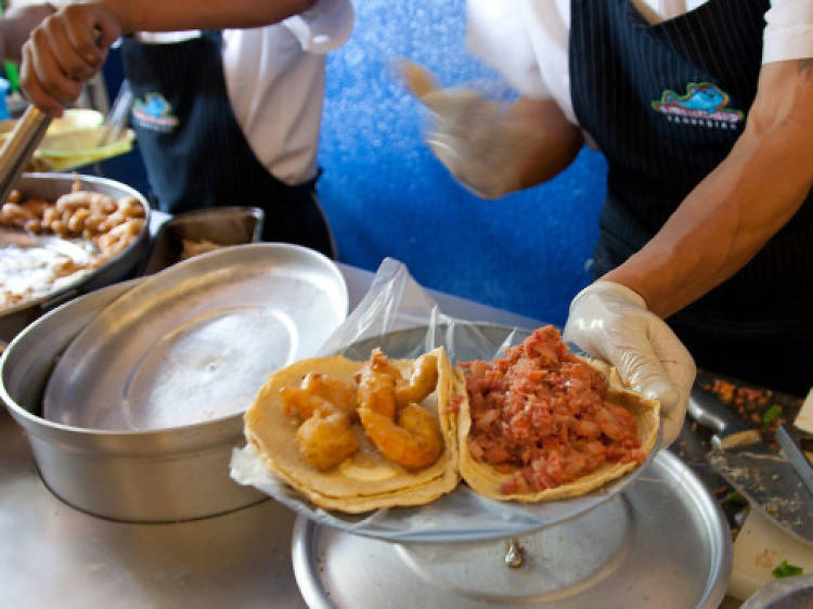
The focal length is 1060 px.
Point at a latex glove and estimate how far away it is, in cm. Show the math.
Location: (634, 348)
Edge pixels: (584, 289), (684, 417)
Size in the image = √((684 − 584)² + (417 − 289)²) = 162 px
Real size ≈ 11.7 cm
Distance = focal length × real size ÷ size in the image = 1060 × 11.7 ÷ 162 = 76.6 cm
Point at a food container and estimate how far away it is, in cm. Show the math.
Location: (203, 231)
Edge pixels: (144, 261), (262, 212)
Size in the image = √((262 − 144)² + (261 − 212)²) = 128 px
Real size ≈ 13.8 cm
Distance = focal length × real size ÷ size in the image = 1060 × 13.8 ÷ 128 = 114.3 cm
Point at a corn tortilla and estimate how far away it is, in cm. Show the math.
Location: (368, 461)
Edge pixels: (244, 422), (456, 467)
Size in the image = √((456 − 244)² + (467 − 422)²) = 217 px
Real size ≈ 13.8 cm
Distance = focal length × real size ÷ size in the image = 1060 × 13.8 ÷ 217 = 67.4 cm
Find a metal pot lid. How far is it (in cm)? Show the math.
Location: (556, 558)
Edge pixels: (296, 578), (728, 539)
Size in the image = √((728 − 296)² + (578 − 539)²) = 434 px
Real size ≈ 28.8 cm
Distance = focal length × real size ÷ size in the image = 1060 × 28.8 ÷ 434 = 70.3 cm
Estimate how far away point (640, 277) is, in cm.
82.3
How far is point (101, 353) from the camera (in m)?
0.906
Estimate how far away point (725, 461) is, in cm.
79.7
